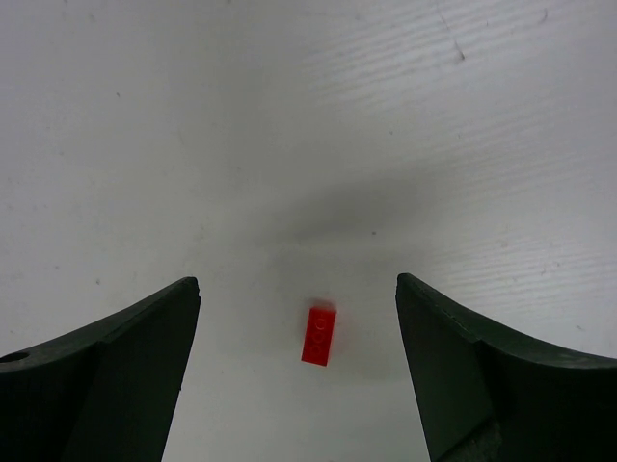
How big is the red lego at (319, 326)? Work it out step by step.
Real size ≈ 3.4 cm
Opposite edges: (313, 363), (324, 306)
Size in the image = √((324 - 313)² + (363 - 306)²) = 58 px
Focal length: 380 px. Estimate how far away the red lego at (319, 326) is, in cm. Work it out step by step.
Depth = focal length · real size / size in the image = 380 · 3.4 / 58 = 22.3 cm
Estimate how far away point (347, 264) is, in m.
0.224
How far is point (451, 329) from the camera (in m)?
0.090
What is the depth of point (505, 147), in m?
0.189
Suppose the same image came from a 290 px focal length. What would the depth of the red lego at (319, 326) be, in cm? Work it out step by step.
Depth = focal length · real size / size in the image = 290 · 3.4 / 58 = 17.0 cm
